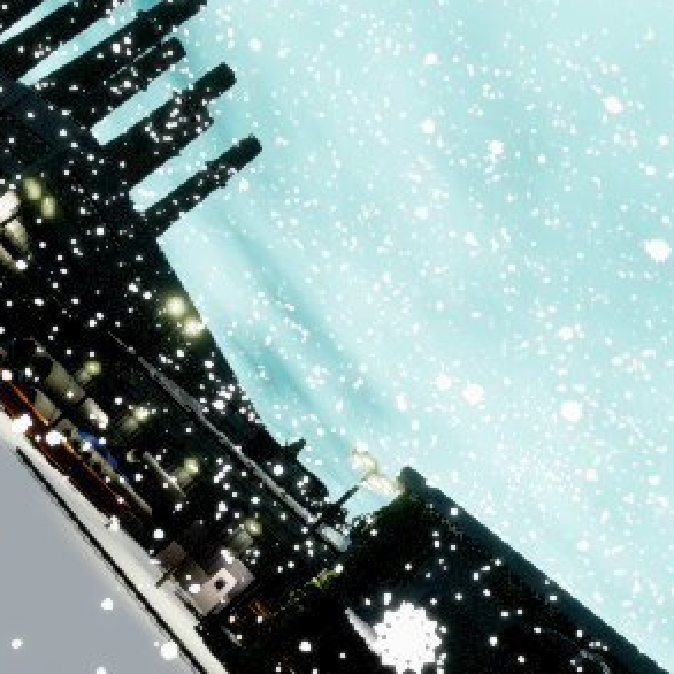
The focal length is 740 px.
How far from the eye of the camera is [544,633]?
2360 cm

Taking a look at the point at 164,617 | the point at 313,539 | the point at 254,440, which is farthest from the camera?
the point at 254,440

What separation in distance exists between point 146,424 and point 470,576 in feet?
88.5

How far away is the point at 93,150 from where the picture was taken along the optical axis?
169ft

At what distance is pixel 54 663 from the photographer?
1123 centimetres

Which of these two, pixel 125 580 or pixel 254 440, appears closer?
pixel 125 580

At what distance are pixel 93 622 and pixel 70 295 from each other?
41706mm

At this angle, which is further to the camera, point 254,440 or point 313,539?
point 254,440

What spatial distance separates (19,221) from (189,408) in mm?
15962

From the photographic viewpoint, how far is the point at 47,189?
50.6 meters

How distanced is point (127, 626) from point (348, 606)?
10104 mm

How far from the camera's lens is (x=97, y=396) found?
4976 cm

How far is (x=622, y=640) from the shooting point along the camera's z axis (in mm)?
22900

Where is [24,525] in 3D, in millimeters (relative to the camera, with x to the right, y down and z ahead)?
(-8035, 4923, 18749)

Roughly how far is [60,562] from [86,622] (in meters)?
3.70

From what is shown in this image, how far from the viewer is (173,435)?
152 feet

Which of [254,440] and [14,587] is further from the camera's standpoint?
[254,440]

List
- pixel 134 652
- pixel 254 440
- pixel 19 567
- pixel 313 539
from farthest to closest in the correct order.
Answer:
pixel 254 440, pixel 313 539, pixel 134 652, pixel 19 567

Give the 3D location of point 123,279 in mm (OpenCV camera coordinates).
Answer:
(-15711, -3683, 57333)

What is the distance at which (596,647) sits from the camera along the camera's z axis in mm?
23468

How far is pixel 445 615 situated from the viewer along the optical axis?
26123 millimetres

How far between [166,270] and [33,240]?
10.6m

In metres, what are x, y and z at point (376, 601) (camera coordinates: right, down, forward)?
(1.49, 10.24, 26.99)
